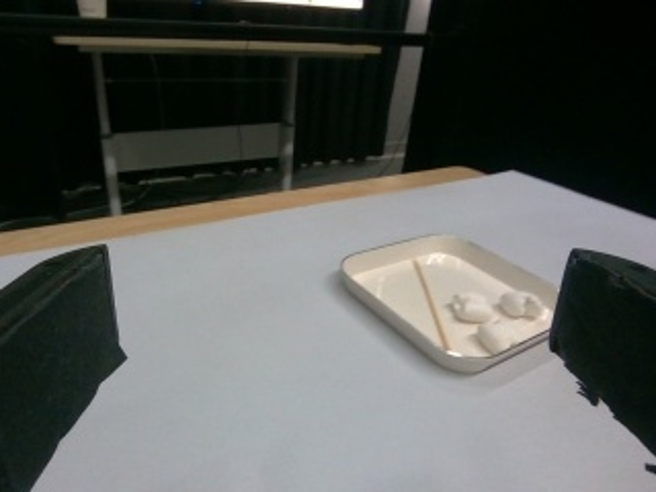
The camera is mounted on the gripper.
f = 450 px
Give me the depth of point (652,144).
Answer: 921 mm
what is distance between the white rectangular tray at (370,269) and the thin wooden skewer at (429,300)
Answer: 61 mm
Looking at this photo, would you say the white rectangular tray at (370,269) is nearer to the camera than point (562,152)?
Answer: yep
Point (181,119) vs the thin wooden skewer at (429,300), which is nearer the lens?
Answer: the thin wooden skewer at (429,300)
Work out how far point (308,134) is from the camera's viewpoint.
Answer: 2589 mm
What's the distance to point (302,107) from the camera position?
Answer: 2488 mm
From this vantage point, how far off is point (640,193)?
Answer: 948 mm
What distance separates point (302,107) from point (562,152)?
Answer: 1655 mm
